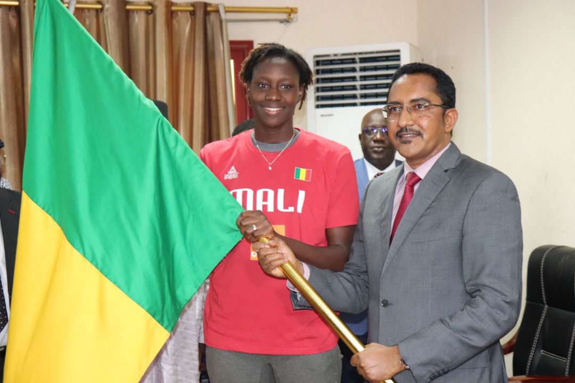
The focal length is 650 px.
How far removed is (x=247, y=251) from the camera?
2139mm

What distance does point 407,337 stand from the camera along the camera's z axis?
65.9 inches

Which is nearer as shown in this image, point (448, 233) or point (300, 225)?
point (448, 233)

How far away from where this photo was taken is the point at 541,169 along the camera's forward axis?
324 cm

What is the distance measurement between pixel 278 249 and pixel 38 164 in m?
0.70

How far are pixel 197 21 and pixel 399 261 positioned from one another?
3516 millimetres

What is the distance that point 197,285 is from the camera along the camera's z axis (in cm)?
180

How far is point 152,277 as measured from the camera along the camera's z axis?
1758 millimetres

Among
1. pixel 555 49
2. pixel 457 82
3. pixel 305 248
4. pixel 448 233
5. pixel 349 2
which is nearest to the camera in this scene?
pixel 448 233

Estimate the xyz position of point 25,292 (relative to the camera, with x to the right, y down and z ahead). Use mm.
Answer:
(-694, 268, 1709)

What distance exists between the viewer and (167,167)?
71.9 inches

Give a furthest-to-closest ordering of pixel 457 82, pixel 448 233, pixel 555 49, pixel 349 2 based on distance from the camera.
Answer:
1. pixel 349 2
2. pixel 457 82
3. pixel 555 49
4. pixel 448 233

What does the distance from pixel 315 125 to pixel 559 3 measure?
218 centimetres

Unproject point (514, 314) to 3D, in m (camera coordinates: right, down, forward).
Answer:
(0.56, 0.30, 1.60)

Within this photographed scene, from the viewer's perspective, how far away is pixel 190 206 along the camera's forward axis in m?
1.83

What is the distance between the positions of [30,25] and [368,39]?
250 cm

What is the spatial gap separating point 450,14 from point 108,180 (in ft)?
10.7

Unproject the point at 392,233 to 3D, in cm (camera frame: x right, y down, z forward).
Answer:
(29, 12, 181)

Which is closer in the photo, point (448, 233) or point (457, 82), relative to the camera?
point (448, 233)

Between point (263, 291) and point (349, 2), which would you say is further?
point (349, 2)

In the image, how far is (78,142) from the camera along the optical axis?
1.77m

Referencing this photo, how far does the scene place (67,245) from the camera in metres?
1.74

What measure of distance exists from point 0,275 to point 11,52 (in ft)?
8.31
